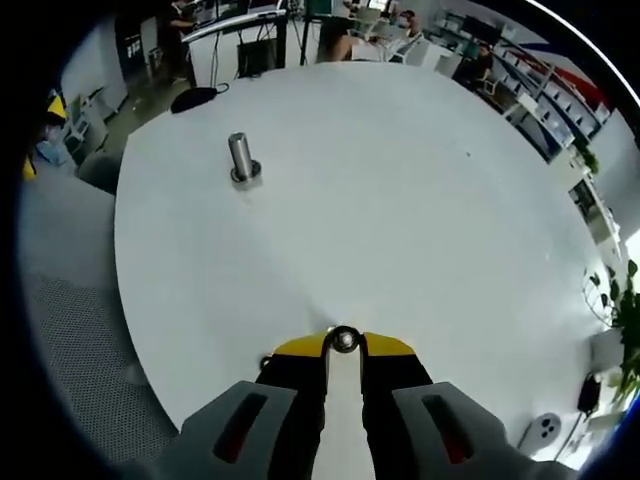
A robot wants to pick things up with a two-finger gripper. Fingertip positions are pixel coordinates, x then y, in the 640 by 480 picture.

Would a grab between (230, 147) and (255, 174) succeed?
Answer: Yes

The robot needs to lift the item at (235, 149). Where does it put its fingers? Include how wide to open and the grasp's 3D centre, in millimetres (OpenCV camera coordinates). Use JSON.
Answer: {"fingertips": [[224, 167], [260, 154]], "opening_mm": 40, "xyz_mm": [-95, -83, 193]}

